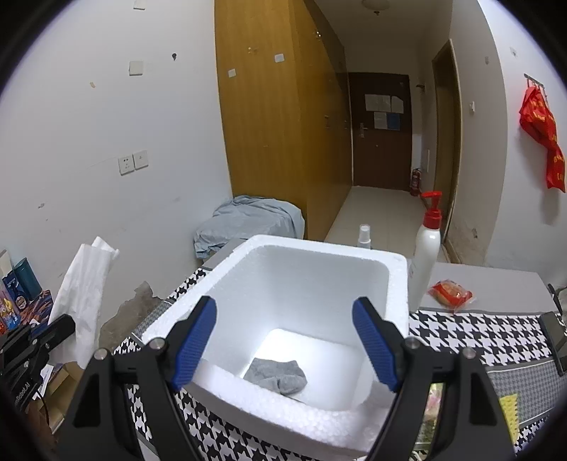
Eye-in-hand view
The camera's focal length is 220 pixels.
**Question:** I need to know which of the foam box located at (248, 394) and the small spray bottle located at (364, 236) is farther from the camera.
**Answer:** small spray bottle

**Question:** how far is it the grey sock located at (276, 375) to the red packet located at (450, 294)
(in cm) Number only.
**Answer:** 32.4

**Question:** Would you say the red packet located at (450, 294) is behind the spot at (395, 198), depth-wise, from the camera's view? (Y/N)
**Answer:** N

**Question:** From this vantage point, how far off is the grey sock located at (276, 375)? (in cm) Number only.
**Answer:** 22.4

**Question:** Distance between the white pump bottle located at (427, 248) and the spot at (165, 167) please
(in cm) Number only.
**Answer:** 122.2

**Question:** what is distance of the spot at (431, 279) to the camera
(in cm) Number only.
**Answer:** 36.8

